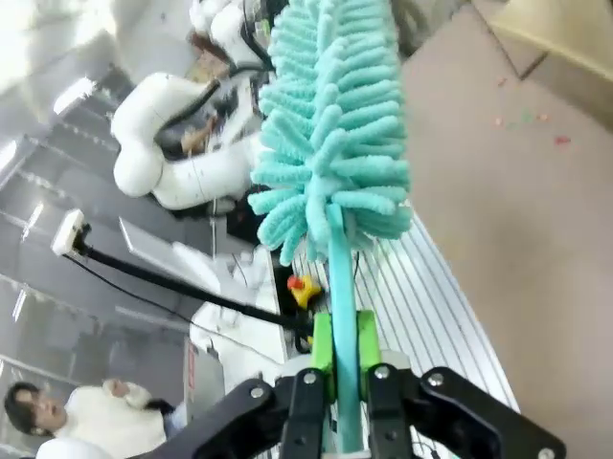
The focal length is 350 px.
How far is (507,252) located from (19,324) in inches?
114.92

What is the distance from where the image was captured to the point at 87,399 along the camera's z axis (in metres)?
1.079

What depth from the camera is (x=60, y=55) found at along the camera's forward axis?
2335 mm

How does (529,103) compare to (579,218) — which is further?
(529,103)

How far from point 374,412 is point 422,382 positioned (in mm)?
20

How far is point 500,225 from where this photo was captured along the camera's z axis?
0.522 meters

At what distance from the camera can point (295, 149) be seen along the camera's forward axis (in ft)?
0.557

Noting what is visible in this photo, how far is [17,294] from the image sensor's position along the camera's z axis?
2.072 metres

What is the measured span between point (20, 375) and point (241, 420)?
9.049 ft

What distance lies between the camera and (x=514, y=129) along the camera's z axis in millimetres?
558

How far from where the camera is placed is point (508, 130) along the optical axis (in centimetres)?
57.4

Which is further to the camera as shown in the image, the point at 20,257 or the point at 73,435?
the point at 20,257

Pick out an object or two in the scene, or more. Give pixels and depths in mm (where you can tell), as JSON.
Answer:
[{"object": "shelf", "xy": [565, 23]}, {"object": "table", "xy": [426, 306]}, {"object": "scraps", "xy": [527, 119], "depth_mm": 541}]

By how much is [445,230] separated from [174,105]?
0.640m

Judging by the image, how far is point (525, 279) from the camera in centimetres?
45.0

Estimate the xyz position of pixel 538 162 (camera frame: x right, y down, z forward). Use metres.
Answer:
(0.413, -0.134, 0.495)

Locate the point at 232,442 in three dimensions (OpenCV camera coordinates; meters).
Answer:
(-0.019, 0.058, 0.088)

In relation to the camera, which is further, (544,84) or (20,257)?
(20,257)
